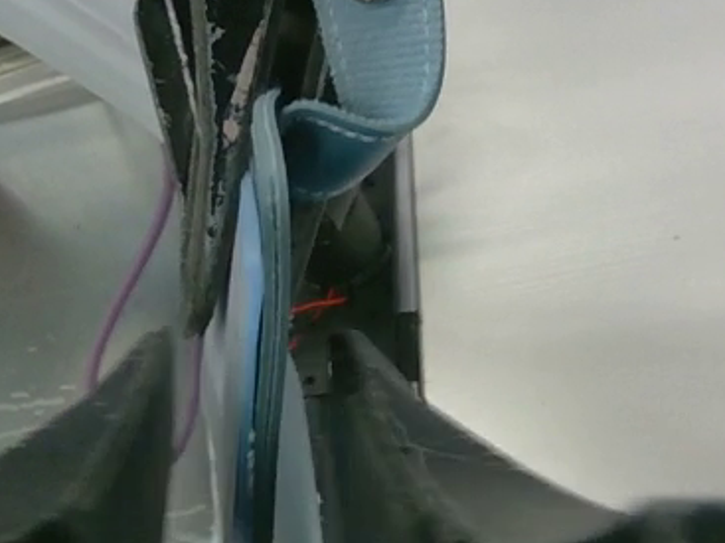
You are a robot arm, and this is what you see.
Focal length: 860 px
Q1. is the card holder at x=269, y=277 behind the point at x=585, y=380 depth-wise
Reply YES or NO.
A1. NO

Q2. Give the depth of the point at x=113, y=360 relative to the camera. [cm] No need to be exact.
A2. I'd say 60 cm.

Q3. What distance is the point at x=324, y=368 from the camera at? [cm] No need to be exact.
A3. That's 53 cm.

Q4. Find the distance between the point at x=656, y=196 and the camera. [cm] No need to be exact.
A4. I'd estimate 52 cm.

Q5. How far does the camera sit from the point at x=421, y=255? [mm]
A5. The depth is 559 mm.

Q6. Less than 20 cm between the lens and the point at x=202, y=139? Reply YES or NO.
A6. YES

